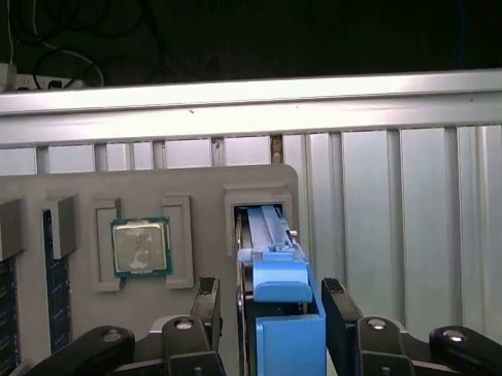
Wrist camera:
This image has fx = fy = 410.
Consider two statements: the processor chip at (140, 247) is to the right of the disk, and the processor chip at (140, 247) is to the left of the disk. Which statement holds, the second claim or the first claim? The second claim.
If the image were mirrored left-to-right, which side would the processor chip at (140, 247) be on relative to the disk, right or left? Right.
If a ripple spread out evenly in all directions from the camera, which object would it pass first, the processor chip at (140, 247) or the disk? The disk.
